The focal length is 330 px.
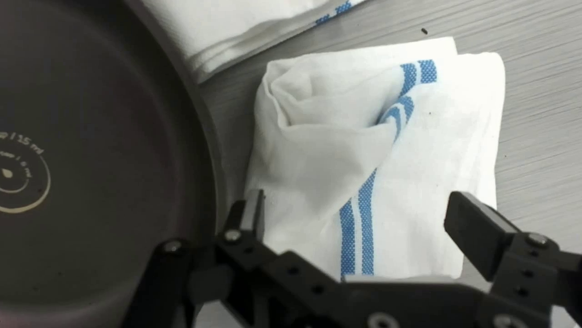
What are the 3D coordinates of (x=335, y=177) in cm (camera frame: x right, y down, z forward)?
(2.8, 0.8, 20.4)

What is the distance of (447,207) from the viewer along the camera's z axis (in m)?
0.160

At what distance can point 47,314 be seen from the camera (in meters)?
0.264

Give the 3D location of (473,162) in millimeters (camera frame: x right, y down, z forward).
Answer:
(129, -2, 236)

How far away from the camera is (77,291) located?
26.3 centimetres

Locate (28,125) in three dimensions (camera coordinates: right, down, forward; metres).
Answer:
(-0.177, -0.026, 0.225)

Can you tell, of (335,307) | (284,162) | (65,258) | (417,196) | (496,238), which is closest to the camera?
(335,307)

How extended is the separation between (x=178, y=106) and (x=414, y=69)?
0.493 ft

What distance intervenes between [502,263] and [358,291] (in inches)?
1.79

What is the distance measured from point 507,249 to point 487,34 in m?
0.175

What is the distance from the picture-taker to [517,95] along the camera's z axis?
238 millimetres

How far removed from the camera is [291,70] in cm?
21.8

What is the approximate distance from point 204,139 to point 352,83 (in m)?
0.101

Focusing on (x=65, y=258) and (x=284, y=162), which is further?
(x=65, y=258)

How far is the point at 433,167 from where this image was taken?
231 millimetres

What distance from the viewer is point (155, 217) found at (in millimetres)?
249

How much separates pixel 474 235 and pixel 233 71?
0.171m

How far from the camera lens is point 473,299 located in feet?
0.294

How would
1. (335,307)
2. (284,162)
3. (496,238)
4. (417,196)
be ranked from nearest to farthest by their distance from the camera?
(335,307) < (496,238) < (284,162) < (417,196)

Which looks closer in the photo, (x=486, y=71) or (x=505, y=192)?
(x=486, y=71)

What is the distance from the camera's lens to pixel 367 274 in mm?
234

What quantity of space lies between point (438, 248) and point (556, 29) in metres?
0.169

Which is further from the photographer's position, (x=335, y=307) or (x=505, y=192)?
(x=505, y=192)
